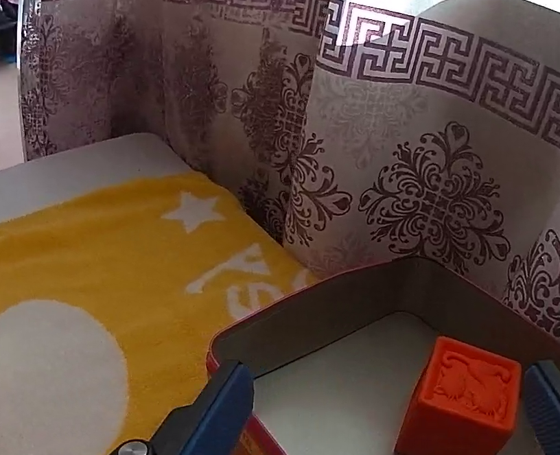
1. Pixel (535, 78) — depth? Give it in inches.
about 9.1 in
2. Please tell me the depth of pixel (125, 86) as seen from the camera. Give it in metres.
about 0.562 m
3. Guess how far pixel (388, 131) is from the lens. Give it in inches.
about 11.6 in
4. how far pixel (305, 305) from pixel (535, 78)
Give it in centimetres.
about 21.3 cm
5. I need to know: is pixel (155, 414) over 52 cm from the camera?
no
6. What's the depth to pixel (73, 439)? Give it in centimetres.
about 20.5 cm
